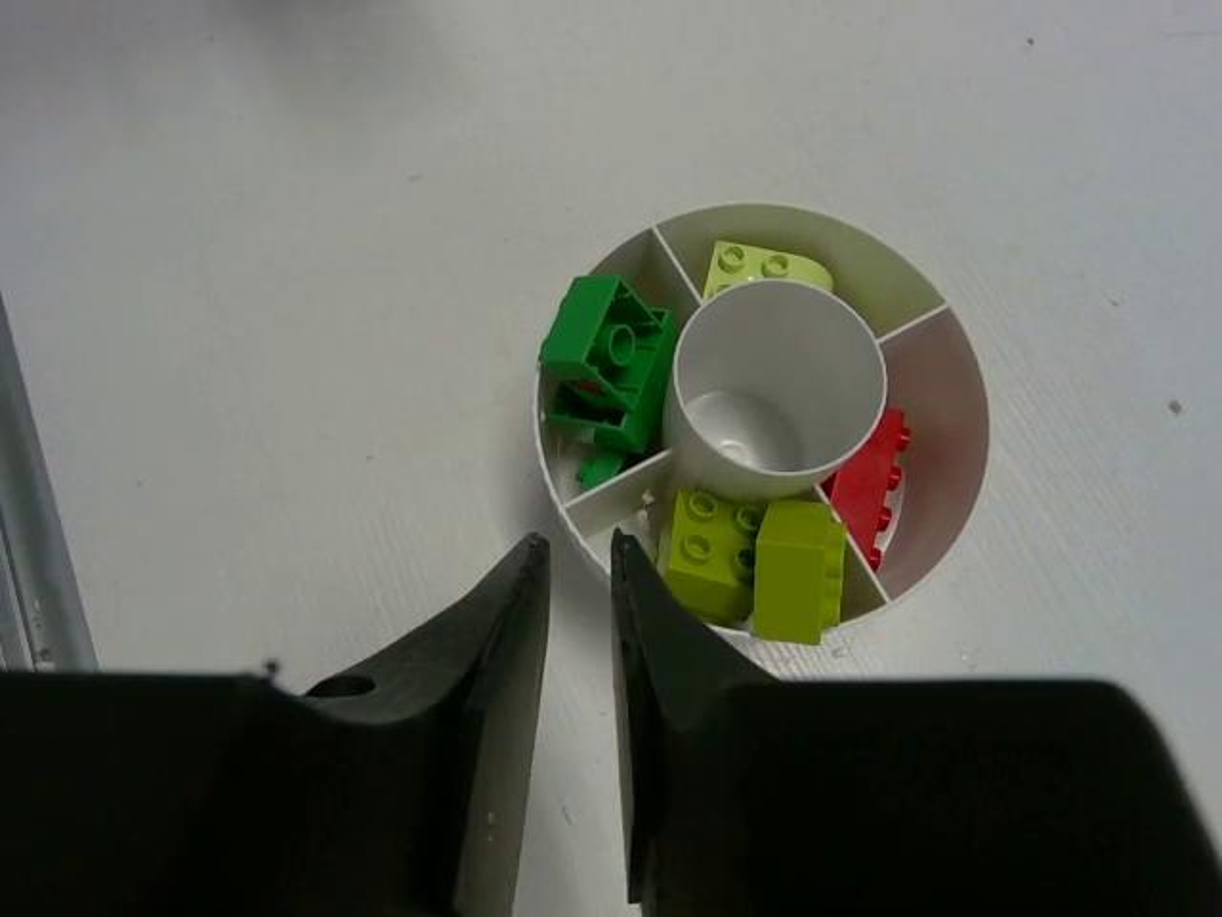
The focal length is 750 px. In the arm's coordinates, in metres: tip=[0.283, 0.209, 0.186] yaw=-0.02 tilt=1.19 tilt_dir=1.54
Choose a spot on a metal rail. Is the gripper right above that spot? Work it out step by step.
Metal rail: at (29, 535)
Where the gripper would land: (586, 631)
Gap right in the image ≈ -0.247 m
Gap up in the image ≈ 0.038 m
Image right, in the arm's axes = (cos(yaw), sin(yaw)) = (cos(-0.02), sin(-0.02)) = (1.000, -0.020)
Image up, in the arm's axes = (-sin(yaw), cos(yaw)) = (0.020, 1.000)
Move = gap right · image right + gap up · image up = -0.247 · (1.000, -0.020) + 0.038 · (0.020, 1.000) = (-0.246, 0.043) m
Target = tip + move = (0.283, 0.209) + (-0.246, 0.043) = (0.037, 0.252) m
Distance to move = √((-0.246)² + 0.043²) = 0.250 m
Lined up (within 0.02 m)? 0.250 ≥ 0.02, so no
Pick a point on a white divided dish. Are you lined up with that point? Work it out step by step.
White divided dish: at (936, 316)
Where the gripper would land: (586, 631)
Gap right in the image ≈ 0.116 m
Gap up in the image ≈ 0.095 m
Image right, in the arm's axes = (cos(yaw), sin(yaw)) = (cos(-0.02), sin(-0.02)) = (1.000, -0.020)
Image up, in the arm's axes = (-sin(yaw), cos(yaw)) = (0.020, 1.000)
Move = gap right · image right + gap up · image up = 0.116 · (1.000, -0.020) + 0.095 · (0.020, 1.000) = (0.118, 0.093) m
Target = tip + move = (0.283, 0.209) + (0.118, 0.093) = (0.401, 0.302) m
Distance to move = √(0.118² + 0.093²) = 0.150 m
Lined up (within 0.02 m)? 0.150 ≥ 0.02, so no
